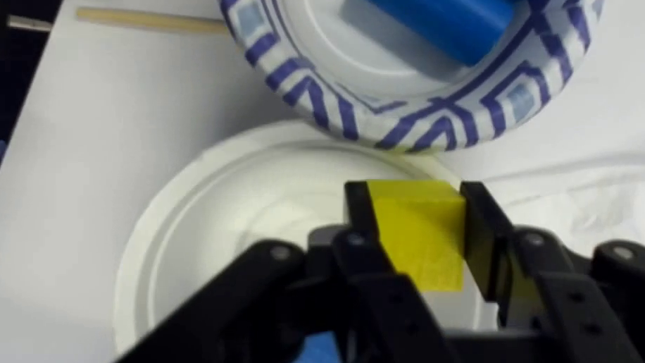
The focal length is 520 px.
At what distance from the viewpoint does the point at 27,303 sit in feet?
0.864

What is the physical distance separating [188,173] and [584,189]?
0.196 m

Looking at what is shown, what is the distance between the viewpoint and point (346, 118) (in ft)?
0.631

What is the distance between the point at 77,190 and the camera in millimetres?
251

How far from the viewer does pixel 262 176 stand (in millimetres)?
224

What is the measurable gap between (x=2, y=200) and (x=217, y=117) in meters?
0.111

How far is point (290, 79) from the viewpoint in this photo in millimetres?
194

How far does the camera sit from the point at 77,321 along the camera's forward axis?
0.268 m

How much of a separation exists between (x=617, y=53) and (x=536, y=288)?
0.195m

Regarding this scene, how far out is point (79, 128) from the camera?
24.3cm

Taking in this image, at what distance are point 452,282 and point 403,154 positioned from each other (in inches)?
2.22

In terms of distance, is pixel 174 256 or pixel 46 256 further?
pixel 46 256

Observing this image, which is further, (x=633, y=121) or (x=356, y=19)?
(x=633, y=121)

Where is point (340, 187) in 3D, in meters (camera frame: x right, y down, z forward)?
(0.008, 0.002, 0.236)

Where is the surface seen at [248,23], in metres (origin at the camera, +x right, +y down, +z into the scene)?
(-0.028, -0.059, 0.189)

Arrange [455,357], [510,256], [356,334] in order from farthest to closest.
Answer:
1. [510,256]
2. [356,334]
3. [455,357]

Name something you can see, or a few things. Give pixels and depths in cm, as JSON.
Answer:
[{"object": "yellow block", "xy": [420, 237], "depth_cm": 15.9}]

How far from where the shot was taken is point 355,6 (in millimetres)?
233
